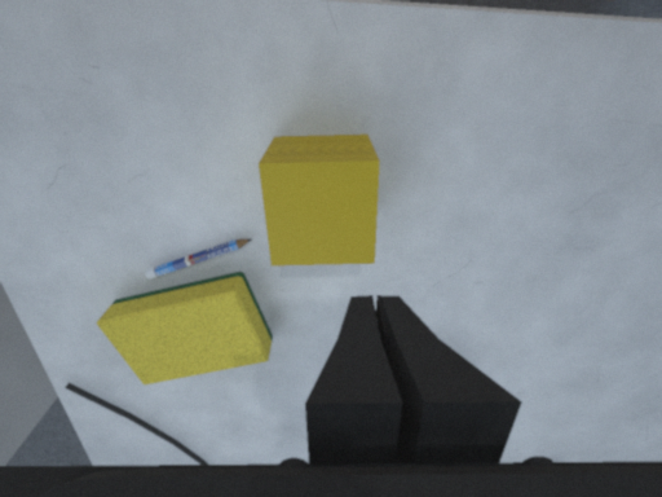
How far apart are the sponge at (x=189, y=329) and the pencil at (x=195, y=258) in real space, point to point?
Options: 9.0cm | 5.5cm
5.5cm
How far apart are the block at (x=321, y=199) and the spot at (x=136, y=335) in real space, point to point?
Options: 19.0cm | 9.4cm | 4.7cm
19.0cm
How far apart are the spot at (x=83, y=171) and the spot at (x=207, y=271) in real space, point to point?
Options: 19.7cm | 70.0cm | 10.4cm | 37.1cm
10.4cm
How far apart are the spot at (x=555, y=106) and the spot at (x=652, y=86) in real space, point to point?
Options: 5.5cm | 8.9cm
5.5cm
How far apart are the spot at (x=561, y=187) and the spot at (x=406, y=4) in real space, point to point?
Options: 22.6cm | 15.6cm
15.6cm
